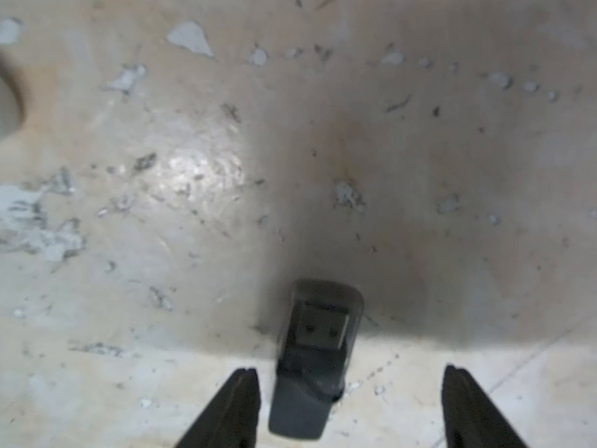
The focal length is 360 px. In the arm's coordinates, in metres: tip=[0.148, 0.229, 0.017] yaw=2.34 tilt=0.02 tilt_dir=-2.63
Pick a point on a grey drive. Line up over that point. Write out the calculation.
Grey drive: at (311, 372)
Going straight down, the gripper lands at: (335, 376)
Error right in the image ≈ -0.006 m
Error up in the image ≈ 0.002 m
Image right, in the arm's axes = (cos(yaw), sin(yaw)) = (cos(2.34), sin(2.34)) = (-0.696, 0.718)
Image up, in the arm's axes = (-sin(yaw), cos(yaw)) = (-0.718, -0.696)
Move = error right · image right + error up · image up = -0.006 · (-0.696, 0.718) + 0.002 · (-0.718, -0.696) = (0.003, -0.006) m
Goal = tip + move = (0.148, 0.229) + (0.003, -0.006) = (0.151, 0.223) m
Length of the move = √(0.003² + (-0.006)²) = 0.007 m
Lined up before moving (within 0.02 m)? 0.007 < 0.02, so yes
